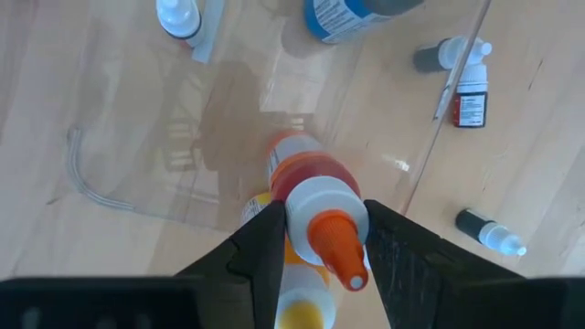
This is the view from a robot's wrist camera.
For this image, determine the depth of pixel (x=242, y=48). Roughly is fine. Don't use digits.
seven inches

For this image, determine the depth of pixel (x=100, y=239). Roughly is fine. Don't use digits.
seven inches

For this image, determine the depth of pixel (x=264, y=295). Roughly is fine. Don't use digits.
three inches

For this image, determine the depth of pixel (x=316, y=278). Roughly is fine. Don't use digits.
four inches

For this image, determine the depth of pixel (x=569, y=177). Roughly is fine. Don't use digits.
ten inches

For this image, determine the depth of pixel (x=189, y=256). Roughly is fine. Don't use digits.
eight inches

